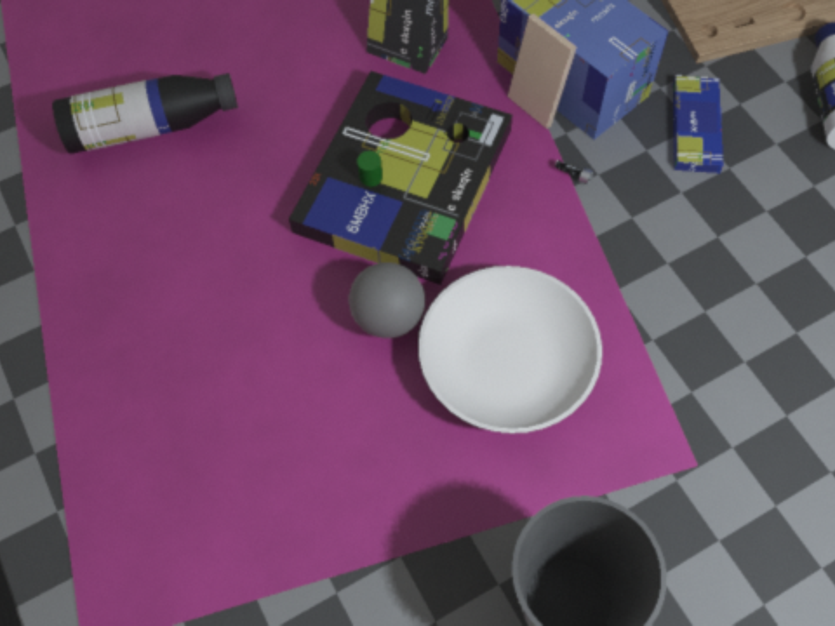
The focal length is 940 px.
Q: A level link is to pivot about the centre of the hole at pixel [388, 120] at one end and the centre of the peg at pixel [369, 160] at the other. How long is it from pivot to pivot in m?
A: 0.058 m
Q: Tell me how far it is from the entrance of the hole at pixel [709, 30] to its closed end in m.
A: 0.008 m
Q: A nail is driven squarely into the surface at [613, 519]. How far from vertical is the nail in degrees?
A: 82°
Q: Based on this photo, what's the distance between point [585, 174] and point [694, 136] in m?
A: 0.102 m
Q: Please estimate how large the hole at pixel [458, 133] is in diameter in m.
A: 0.019 m
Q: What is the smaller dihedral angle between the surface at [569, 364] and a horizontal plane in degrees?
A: 36°
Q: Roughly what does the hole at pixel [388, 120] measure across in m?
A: 0.039 m
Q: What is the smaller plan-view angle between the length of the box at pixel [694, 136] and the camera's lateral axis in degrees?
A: 84°
